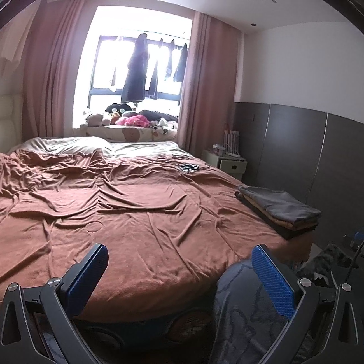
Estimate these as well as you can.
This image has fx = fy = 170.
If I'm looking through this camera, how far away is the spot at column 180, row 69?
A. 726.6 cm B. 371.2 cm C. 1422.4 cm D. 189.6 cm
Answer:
D.
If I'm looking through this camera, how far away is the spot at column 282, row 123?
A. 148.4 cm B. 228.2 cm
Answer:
A.
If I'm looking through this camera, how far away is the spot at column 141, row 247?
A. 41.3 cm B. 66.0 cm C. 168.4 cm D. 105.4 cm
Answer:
A.
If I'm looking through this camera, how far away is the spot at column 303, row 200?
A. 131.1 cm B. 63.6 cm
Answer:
A.
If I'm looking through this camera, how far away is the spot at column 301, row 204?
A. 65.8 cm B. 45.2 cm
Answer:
A.
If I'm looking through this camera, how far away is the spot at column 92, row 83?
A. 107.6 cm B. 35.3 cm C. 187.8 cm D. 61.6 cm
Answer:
C.
